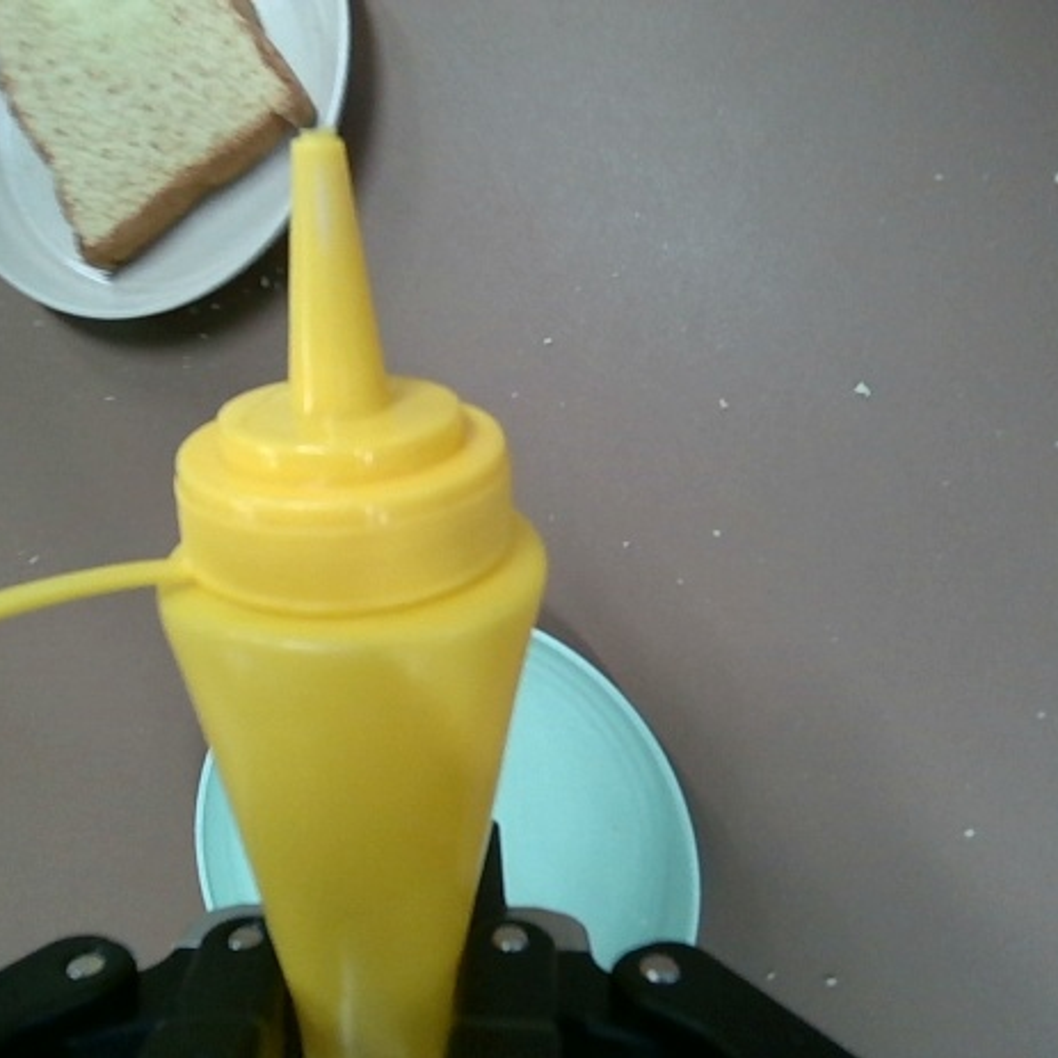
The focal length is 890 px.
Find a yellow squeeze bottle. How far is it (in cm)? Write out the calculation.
Pixel: (348, 627)
Edge pixels: (183, 585), (521, 655)
Size in pixels = sqrt((521 - 183)^2 + (655 - 585)^2) = 345 px
Real size ≈ 3.7 cm
Depth = focal length * real size / size in pixels = 890 * 3.7 / 345 = 9.5 cm
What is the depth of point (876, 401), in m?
0.300
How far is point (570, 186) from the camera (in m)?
0.328
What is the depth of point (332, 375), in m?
0.090
